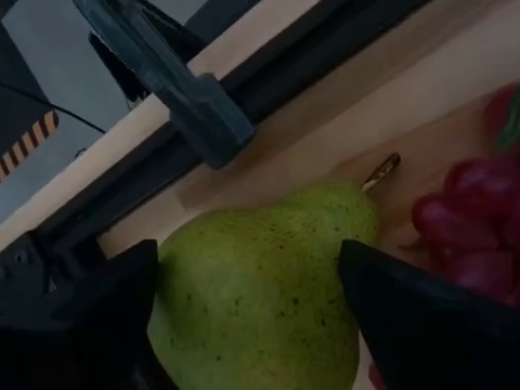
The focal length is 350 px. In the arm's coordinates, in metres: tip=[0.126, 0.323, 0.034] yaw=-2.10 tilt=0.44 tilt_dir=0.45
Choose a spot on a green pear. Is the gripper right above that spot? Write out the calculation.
Green pear: pixel (257, 284)
Going straight down, the gripper lands at: (256, 259)
Offset right in the image ≈ 0.005 m
Offset up in the image ≈ -0.002 m
Image right, in the arm's axes = (cos(yaw), sin(yaw)) = (cos(-2.10), sin(-2.10)) = (-0.505, -0.863)
Image up, in the arm's axes = (-sin(yaw), cos(yaw)) = (0.863, -0.505)
Move = offset right × image right + offset up × image up = 0.005 × (-0.505, -0.863) + (-0.002) × (0.863, -0.505) = (-0.004, -0.003) m
Target = tip + move = (0.126, 0.323) + (-0.004, -0.003) = (0.122, 0.320) m
Distance to move = √((-0.004)² + (-0.003)²) = 0.005 m
Lined up (within 0.02 m)? 0.005 < 0.02, so yes
